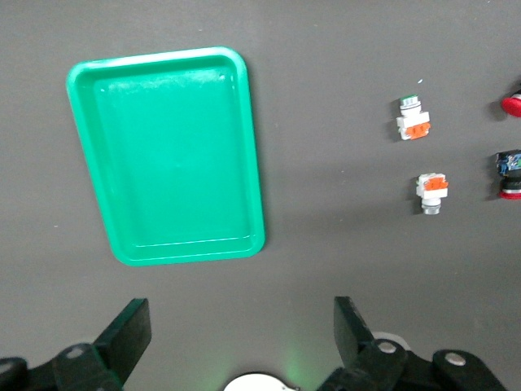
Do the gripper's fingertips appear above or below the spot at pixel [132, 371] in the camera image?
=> Above.
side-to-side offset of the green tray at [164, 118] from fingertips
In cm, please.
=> 14.5 cm left.
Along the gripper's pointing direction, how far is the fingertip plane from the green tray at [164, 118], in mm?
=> 343 mm.
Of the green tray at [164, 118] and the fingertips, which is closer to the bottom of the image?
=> The fingertips.
